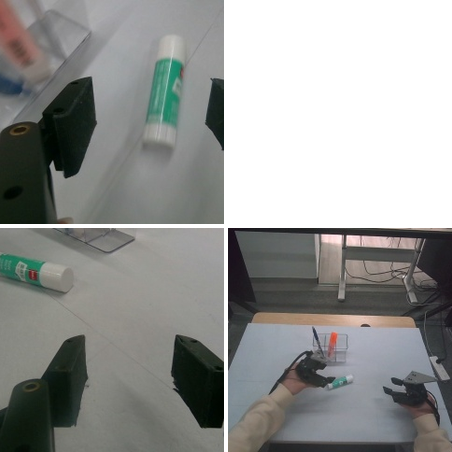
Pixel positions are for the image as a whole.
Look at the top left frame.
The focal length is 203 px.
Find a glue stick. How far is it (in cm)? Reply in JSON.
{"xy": [164, 89], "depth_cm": 15.8}
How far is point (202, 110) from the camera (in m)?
0.180
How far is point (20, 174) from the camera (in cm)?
5.7
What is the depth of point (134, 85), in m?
0.186
